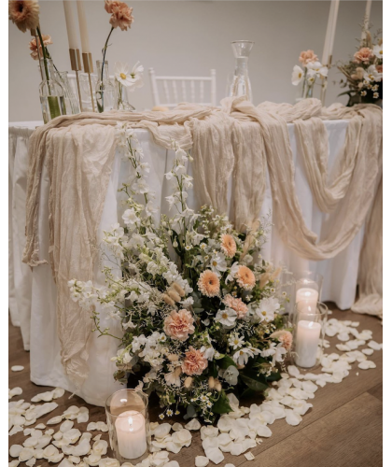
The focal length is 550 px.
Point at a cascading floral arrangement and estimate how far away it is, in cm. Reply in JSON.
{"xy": [189, 298], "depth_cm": 149.0}
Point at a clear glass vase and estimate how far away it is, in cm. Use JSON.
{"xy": [129, 425], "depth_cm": 137.4}
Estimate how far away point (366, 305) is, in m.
2.09
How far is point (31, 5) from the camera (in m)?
1.36
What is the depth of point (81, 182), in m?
1.45
